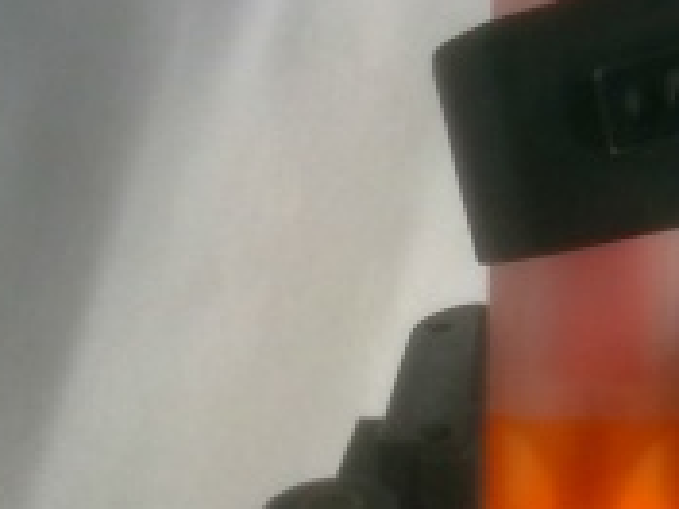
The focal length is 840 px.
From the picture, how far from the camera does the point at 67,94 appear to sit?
126 millimetres

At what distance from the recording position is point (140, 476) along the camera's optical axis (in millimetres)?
150

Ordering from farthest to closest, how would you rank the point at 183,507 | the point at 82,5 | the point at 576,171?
the point at 183,507, the point at 82,5, the point at 576,171

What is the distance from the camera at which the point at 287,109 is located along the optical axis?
0.157 m

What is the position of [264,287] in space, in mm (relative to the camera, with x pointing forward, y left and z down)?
(162, 13, 6)

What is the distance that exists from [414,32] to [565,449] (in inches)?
4.79

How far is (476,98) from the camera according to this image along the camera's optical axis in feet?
0.220

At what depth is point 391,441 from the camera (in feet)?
0.223

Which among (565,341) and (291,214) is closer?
(565,341)

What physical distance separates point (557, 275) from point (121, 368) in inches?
3.43

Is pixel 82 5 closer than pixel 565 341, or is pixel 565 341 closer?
pixel 565 341

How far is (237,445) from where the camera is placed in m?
0.166

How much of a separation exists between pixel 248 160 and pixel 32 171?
38 mm

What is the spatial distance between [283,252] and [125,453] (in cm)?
4.5

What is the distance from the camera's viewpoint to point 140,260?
141 mm

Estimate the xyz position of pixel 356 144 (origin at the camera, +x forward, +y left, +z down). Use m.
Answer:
(0.173, -0.004, -0.022)

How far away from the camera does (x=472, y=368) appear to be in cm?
8.0

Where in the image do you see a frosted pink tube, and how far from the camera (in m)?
(592, 298), 0.075 m
